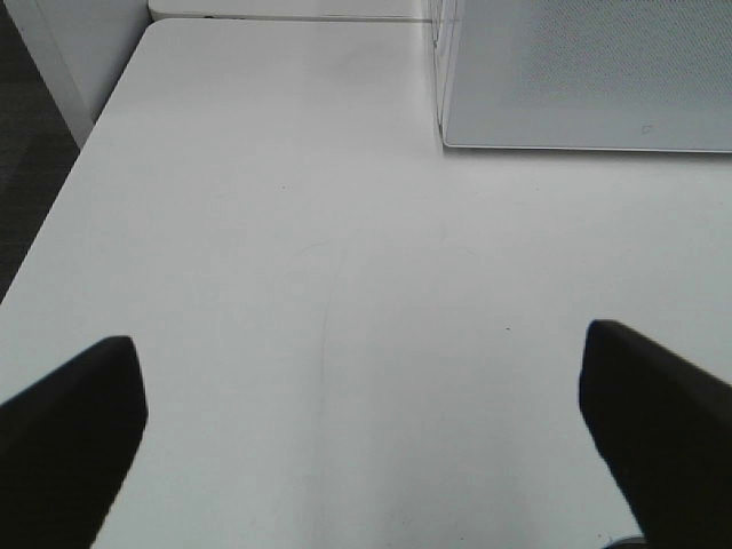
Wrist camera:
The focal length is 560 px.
Between the spot at pixel (716, 244) and the spot at pixel (47, 392), what's closest to the camera? The spot at pixel (47, 392).
Determine whether the spot at pixel (547, 135) is located at a distance greater than 10 inches from the camera. Return a boolean. True
Estimate the distance between the camera and the spot at pixel (270, 141). No need to be exact. Approx. 22 inches.
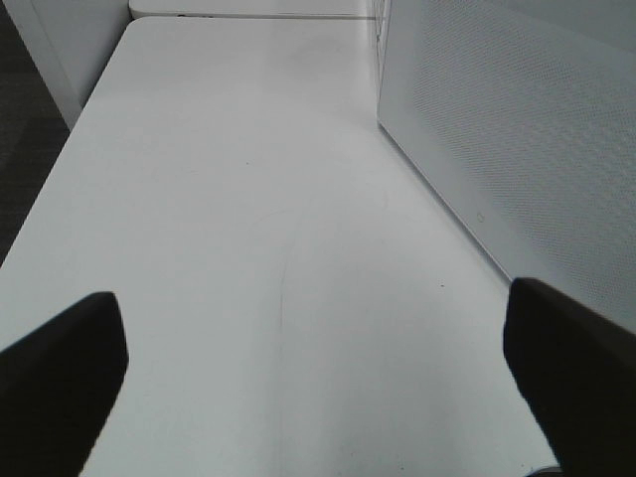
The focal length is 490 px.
Between the spot at pixel (265, 197) and the spot at pixel (486, 134), what's closest to the camera? The spot at pixel (486, 134).
Determine whether the spot at pixel (85, 158) is located at a distance greater than 10 inches from the camera. Return a boolean. True
Estimate the distance between the camera and the spot at pixel (31, 371). No need to be exact. Approx. 3 inches.
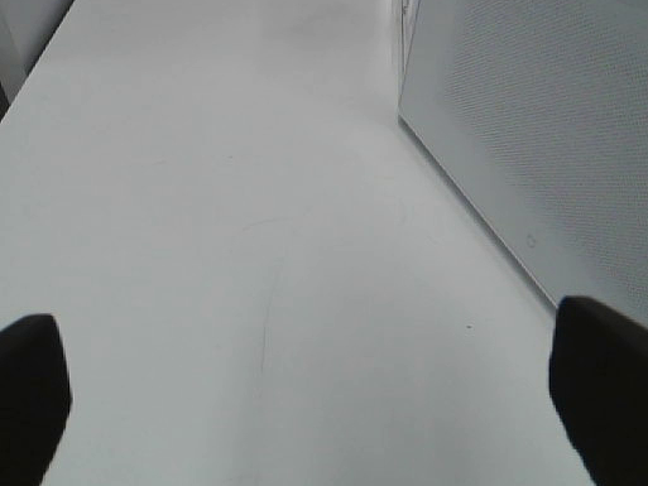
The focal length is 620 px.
Between the spot at pixel (123, 49) and the spot at pixel (422, 419), what's closest to the camera? The spot at pixel (422, 419).
Determine whether the spot at pixel (308, 330) is located at a distance greater than 7 inches from the camera. Return a boolean. True
Estimate the distance between the camera and the spot at pixel (421, 463). No need to be exact. Approx. 14 inches.
